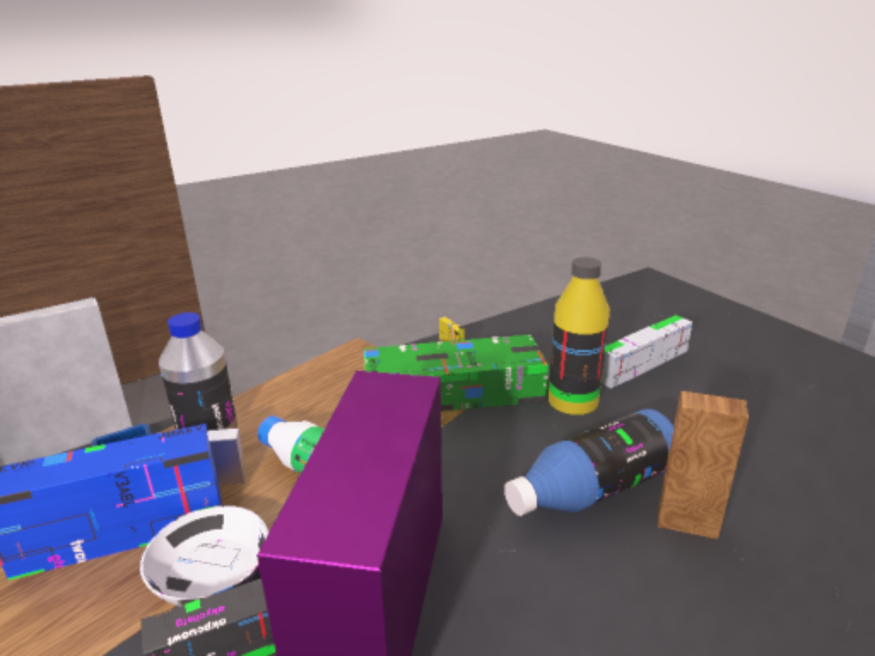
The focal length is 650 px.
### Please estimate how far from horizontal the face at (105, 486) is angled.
roughly 90°

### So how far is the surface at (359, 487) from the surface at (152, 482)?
roughly 9.2 in

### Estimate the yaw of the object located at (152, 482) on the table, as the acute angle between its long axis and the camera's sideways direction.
roughly 20°

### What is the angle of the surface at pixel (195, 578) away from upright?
roughly 90°

